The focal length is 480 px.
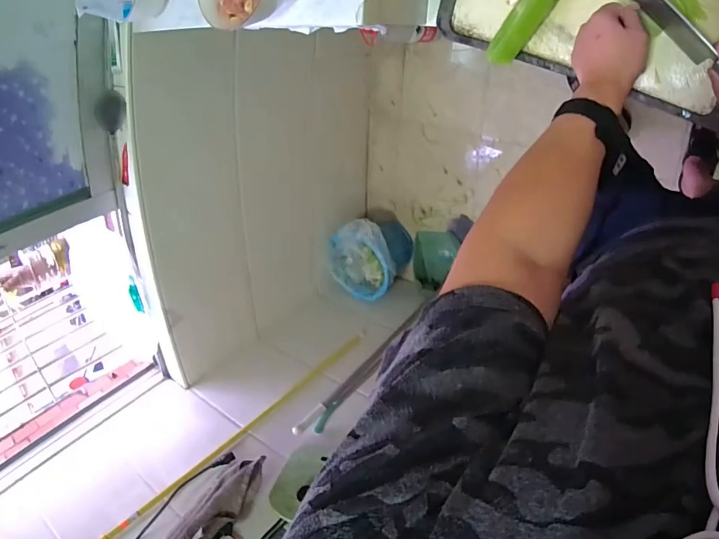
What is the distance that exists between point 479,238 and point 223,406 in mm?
1187

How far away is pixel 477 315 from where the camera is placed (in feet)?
0.951

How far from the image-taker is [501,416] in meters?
0.238

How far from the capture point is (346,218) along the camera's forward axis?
161.8 cm

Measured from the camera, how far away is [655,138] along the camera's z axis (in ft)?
3.360

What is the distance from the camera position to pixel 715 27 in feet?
1.171

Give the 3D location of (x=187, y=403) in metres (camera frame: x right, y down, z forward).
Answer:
(-0.513, 0.388, 1.281)

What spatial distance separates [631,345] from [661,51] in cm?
37.5

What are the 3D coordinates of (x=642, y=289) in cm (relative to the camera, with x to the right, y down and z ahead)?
(20.3, 1.9, 30.3)

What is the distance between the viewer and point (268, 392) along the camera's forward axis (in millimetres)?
1450

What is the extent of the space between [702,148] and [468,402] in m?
1.096

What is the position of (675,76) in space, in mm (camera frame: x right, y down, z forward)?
(346, -214, 413)

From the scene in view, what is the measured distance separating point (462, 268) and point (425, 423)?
134 millimetres

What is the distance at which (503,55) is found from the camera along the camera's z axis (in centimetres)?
50.6

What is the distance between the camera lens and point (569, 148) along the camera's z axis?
35.7cm

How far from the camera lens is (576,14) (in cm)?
45.3

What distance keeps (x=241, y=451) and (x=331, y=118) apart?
3.205ft

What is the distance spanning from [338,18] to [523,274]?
374 mm
